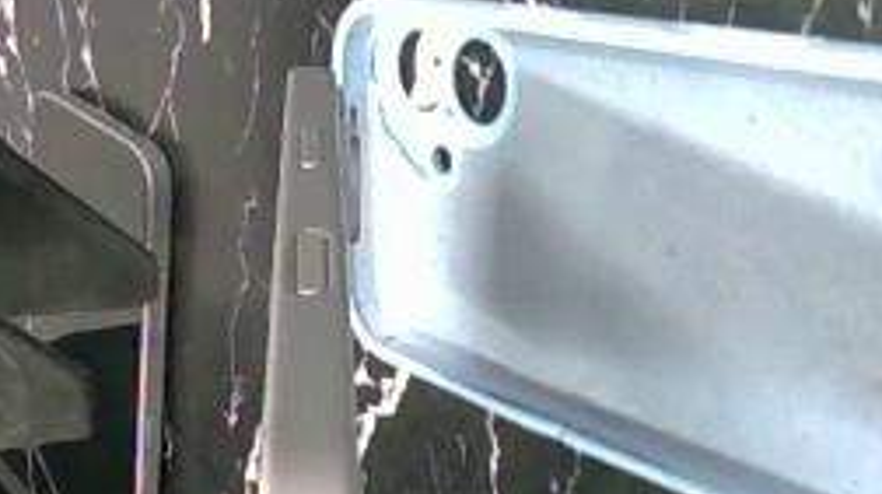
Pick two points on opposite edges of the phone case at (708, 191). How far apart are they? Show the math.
Real size ≈ 7.7 cm
Endpoints: (674, 487), (728, 28)
Size in pixels = sqrt((728 - 674)^2 + (487 - 28)^2) = 462 px
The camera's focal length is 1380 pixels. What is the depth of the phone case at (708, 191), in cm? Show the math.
Distance = focal length * real size / size in pixels = 1380 * 7.7 / 462 = 23.0 cm
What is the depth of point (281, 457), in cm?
12.0
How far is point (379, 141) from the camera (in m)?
0.293
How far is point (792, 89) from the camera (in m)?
0.209
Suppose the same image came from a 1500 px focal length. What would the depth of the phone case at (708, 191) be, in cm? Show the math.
Distance = focal length * real size / size in pixels = 1500 * 7.7 / 462 = 25.0 cm
